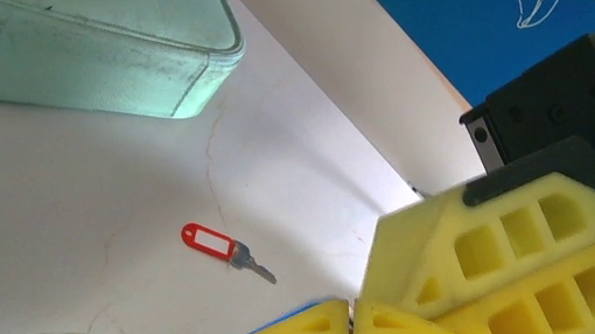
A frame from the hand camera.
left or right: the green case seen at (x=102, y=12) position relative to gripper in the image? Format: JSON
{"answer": "left"}

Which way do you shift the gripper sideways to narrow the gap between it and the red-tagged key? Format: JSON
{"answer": "left"}

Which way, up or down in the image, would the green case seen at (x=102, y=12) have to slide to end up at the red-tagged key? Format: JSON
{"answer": "down"}

